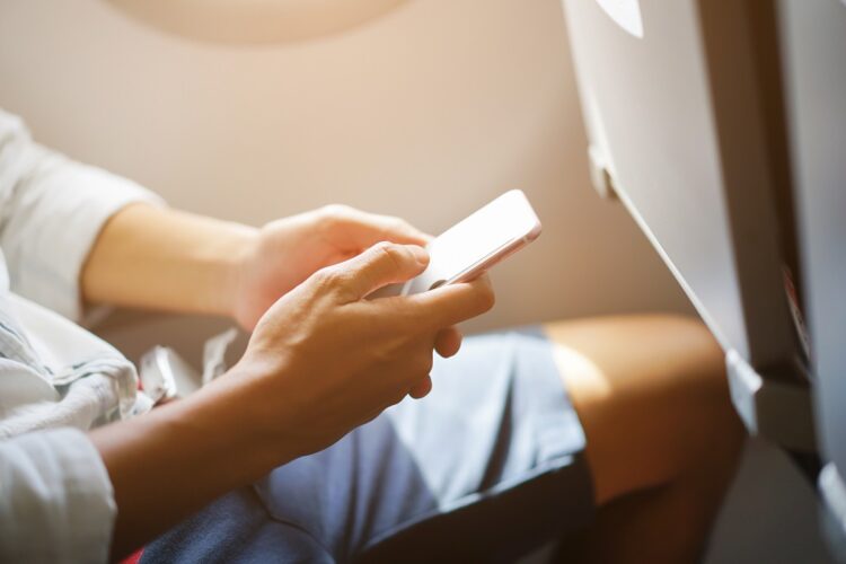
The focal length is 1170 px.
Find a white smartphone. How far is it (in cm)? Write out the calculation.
Pixel: (474, 244)
Opposite edges: (370, 296), (532, 210)
Size in the image = √((532 - 370)² + (296 - 210)²) = 183 px
Physical size ≈ 11.8 cm
Distance = focal length · physical size / size in the image = 1170 · 11.8 / 183 = 75.4 cm
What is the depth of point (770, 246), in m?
0.608
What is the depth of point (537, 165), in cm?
101.2
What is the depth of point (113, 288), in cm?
88.7
